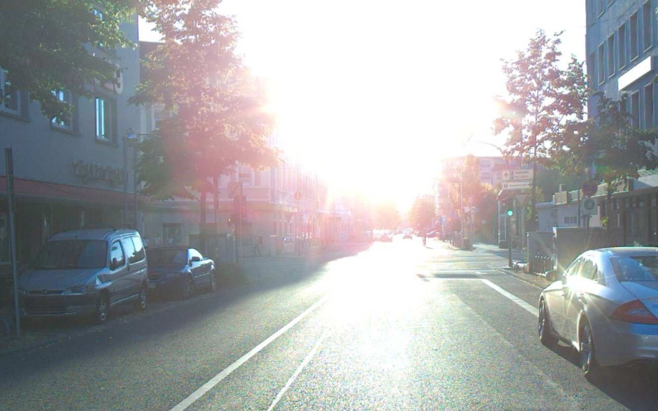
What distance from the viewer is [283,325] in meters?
13.5

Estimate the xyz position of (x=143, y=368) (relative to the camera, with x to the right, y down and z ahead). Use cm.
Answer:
(-216, 182, 945)

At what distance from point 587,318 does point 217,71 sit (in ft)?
69.7

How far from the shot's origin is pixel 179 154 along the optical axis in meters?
26.8

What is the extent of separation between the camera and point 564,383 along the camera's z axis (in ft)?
26.9

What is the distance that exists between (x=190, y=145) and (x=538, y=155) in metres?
13.3

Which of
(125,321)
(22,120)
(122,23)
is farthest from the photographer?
(22,120)

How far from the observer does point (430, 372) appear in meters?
8.65

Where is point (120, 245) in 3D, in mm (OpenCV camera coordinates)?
(-4222, 783, 16465)

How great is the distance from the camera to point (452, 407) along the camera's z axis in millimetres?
6903

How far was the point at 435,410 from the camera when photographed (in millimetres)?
6902

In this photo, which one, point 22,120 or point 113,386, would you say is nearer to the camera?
point 113,386

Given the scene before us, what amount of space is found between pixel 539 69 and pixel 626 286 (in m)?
25.0

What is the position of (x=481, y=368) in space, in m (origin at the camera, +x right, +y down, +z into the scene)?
(1.76, 1.79, 9.05)

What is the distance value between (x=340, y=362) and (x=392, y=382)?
1.41 metres

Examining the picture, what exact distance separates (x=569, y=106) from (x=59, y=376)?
2545 cm

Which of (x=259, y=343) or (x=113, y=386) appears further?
(x=259, y=343)

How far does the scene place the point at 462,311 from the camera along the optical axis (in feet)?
51.4

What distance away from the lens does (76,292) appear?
14.7 metres

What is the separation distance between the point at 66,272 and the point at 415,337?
23.7 ft

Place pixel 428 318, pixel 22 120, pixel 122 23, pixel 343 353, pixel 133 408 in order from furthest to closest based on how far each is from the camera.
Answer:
pixel 22 120 > pixel 428 318 > pixel 122 23 > pixel 343 353 > pixel 133 408

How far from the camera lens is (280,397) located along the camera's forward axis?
24.1 feet
